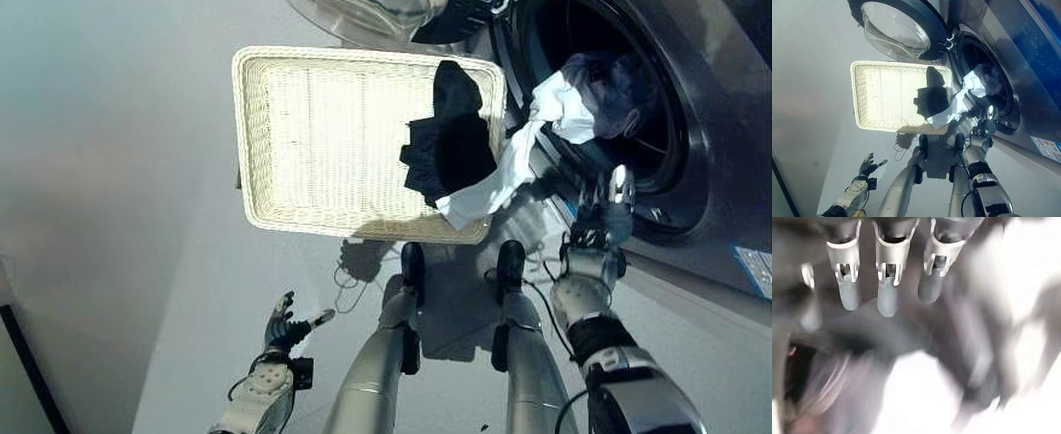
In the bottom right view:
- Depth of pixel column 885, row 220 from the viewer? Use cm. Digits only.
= 8.0
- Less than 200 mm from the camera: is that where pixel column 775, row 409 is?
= Yes.
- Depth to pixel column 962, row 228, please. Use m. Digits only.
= 0.114
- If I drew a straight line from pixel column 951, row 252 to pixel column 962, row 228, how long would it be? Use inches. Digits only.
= 0.7
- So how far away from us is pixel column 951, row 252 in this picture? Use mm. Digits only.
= 131
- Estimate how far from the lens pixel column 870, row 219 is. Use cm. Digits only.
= 7.7
